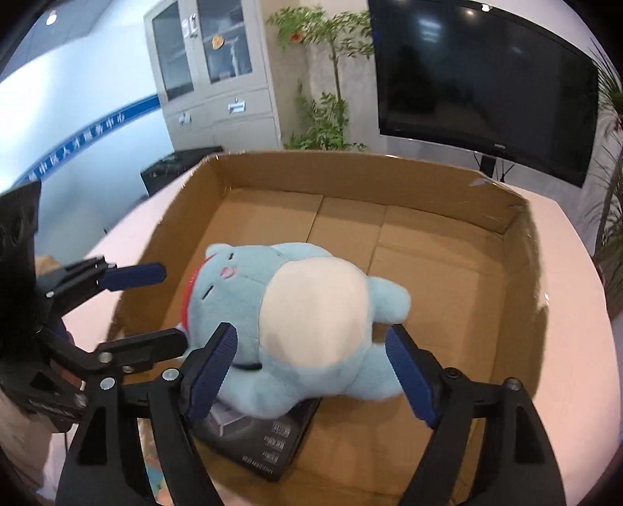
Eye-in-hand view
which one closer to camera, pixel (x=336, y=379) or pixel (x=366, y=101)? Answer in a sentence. Pixel (x=336, y=379) is nearer the lens.
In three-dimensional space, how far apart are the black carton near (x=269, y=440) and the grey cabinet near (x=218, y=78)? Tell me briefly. Best guess: 123.5 centimetres.
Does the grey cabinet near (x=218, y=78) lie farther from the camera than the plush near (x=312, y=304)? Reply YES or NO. YES
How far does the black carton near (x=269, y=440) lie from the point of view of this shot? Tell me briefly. About 15.6 centimetres from the camera.
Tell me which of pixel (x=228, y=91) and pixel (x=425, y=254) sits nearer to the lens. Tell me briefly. pixel (x=425, y=254)
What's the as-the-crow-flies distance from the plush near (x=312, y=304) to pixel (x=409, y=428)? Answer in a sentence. My estimate is 16.2 centimetres.
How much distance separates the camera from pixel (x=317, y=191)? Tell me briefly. Roughly 30.9 centimetres.
